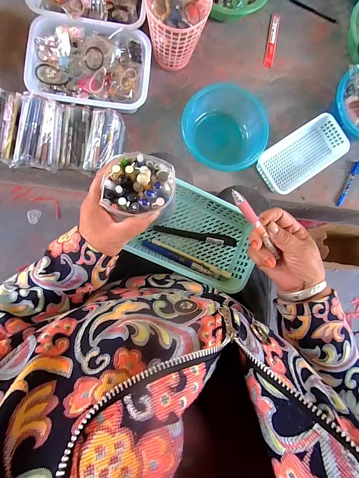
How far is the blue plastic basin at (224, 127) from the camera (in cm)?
65.5
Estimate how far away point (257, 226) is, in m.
0.28
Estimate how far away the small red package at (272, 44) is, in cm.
73.8
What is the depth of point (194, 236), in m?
0.40
